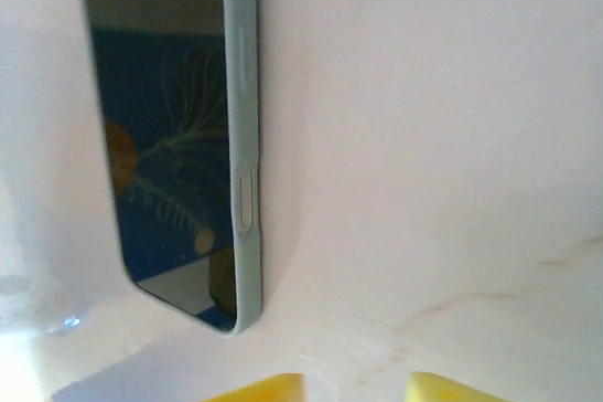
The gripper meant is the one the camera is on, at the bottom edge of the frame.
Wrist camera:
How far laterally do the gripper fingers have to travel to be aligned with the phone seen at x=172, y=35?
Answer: 5.6 cm to the left.
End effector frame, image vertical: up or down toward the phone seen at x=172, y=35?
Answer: Up.
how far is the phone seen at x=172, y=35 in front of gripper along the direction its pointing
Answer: About 7.6 cm.
